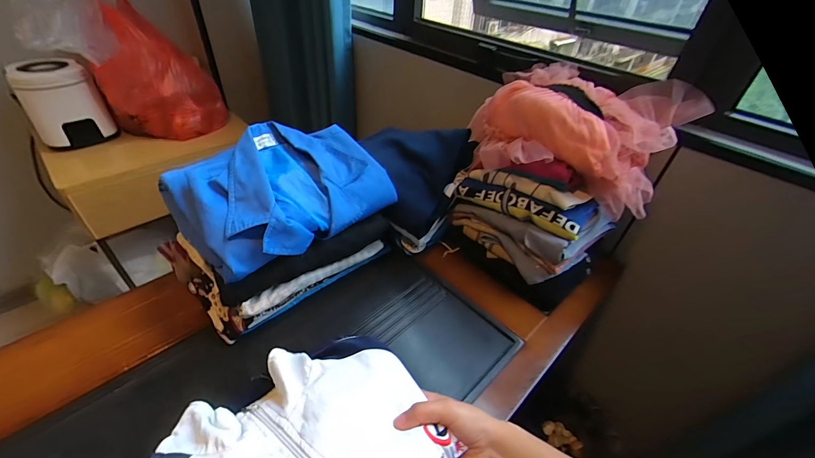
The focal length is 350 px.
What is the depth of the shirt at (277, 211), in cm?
56.1
